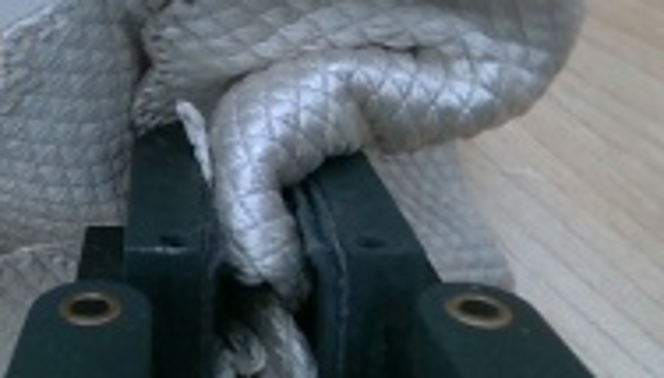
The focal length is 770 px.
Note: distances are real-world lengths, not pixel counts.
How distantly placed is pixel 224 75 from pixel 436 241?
37 mm

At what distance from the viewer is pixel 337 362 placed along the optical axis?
0.261ft

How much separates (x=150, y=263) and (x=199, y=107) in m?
0.027

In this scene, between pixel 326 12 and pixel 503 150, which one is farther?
pixel 503 150

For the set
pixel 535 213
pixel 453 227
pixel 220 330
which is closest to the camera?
pixel 220 330

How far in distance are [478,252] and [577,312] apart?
0.047 metres

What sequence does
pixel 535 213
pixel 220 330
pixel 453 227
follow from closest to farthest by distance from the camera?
pixel 220 330, pixel 453 227, pixel 535 213

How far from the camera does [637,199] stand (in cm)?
15.8

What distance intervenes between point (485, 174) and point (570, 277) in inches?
0.96

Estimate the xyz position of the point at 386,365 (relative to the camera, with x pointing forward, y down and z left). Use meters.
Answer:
(0.080, 0.017, -0.005)

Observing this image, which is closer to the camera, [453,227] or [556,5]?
[556,5]

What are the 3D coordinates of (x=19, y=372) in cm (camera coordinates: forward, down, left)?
(5.9, 1.5, 2.5)

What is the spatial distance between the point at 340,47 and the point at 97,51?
30 mm

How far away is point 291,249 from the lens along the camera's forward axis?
0.285 feet

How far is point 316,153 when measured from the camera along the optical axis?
9.4 cm

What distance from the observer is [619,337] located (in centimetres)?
14.9

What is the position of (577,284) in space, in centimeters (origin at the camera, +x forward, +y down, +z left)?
(15.2, 1.7, -4.3)

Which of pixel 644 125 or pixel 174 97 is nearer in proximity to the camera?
pixel 174 97

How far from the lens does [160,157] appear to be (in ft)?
0.301

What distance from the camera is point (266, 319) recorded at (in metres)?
0.087

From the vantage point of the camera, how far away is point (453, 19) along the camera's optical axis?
95mm

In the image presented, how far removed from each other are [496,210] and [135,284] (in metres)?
0.098

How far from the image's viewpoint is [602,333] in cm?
14.9
